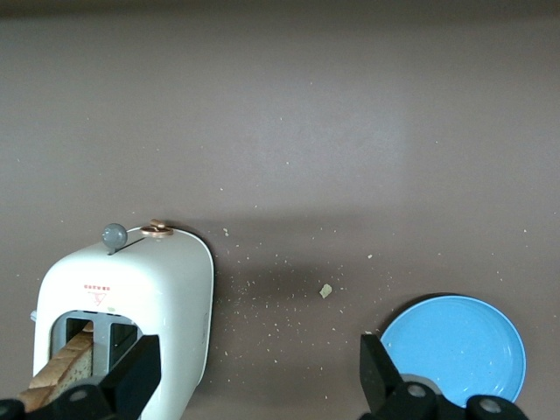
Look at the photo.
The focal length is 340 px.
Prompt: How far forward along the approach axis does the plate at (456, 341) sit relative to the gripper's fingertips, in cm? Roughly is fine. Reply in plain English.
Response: Along the gripper's pointing direction, the plate at (456, 341) lies ahead of the fingertips by 28 centimeters.

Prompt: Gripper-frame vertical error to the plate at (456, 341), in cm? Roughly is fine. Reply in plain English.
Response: The gripper's vertical error to the plate at (456, 341), expressed in its own frame, is 14 centimeters down.

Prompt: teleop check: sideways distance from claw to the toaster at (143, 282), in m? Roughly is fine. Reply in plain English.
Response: Laterally, the toaster at (143, 282) lies away from the gripper tips by 0.11 meters left.

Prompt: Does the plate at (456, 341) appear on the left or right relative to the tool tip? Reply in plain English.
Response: The side of the gripper that the plate at (456, 341) is on is the right.

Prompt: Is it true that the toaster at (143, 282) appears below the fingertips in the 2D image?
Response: No.

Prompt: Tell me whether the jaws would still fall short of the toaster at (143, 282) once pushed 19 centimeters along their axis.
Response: no

